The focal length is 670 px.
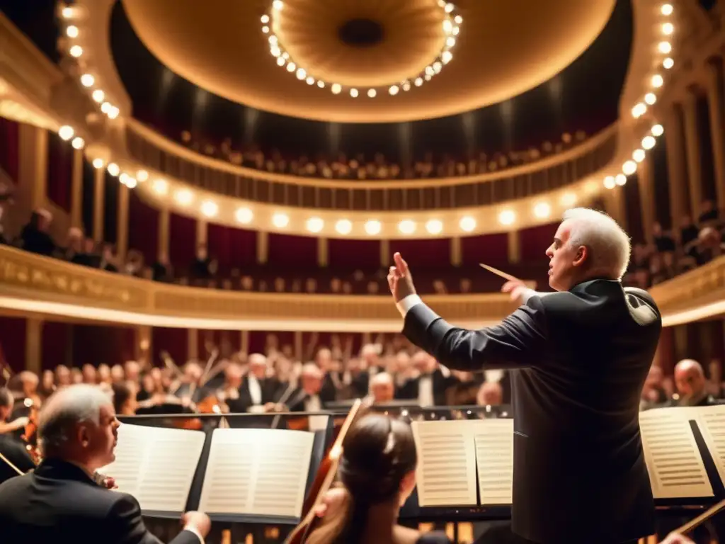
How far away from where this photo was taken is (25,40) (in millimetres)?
10797

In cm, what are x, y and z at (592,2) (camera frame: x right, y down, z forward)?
(418, -490, 1229)

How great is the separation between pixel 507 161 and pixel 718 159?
6737mm

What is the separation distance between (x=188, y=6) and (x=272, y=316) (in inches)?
285

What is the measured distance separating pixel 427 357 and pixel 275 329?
823 cm

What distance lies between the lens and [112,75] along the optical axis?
1170cm

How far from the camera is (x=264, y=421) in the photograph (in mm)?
5477

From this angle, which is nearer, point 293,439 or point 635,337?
point 635,337

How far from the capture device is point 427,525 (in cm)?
553

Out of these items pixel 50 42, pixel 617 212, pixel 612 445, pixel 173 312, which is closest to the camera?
pixel 612 445

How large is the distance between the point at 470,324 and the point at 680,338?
5163 mm

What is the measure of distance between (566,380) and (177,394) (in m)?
7.38

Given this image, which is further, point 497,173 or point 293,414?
point 497,173

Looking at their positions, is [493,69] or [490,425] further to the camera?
[493,69]

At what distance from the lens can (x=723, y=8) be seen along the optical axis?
11.3 meters

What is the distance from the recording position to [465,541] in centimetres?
531

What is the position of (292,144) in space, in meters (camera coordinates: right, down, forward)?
(-2.08, -3.75, 19.89)

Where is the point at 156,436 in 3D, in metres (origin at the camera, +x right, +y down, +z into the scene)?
(-1.01, 0.80, 3.29)

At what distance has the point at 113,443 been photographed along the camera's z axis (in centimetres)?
210

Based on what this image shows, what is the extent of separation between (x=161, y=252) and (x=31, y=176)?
17.7 ft

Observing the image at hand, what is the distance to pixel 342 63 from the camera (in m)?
13.8

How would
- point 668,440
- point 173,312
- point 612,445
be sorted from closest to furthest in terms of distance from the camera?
1. point 612,445
2. point 668,440
3. point 173,312

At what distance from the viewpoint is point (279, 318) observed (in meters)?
16.4
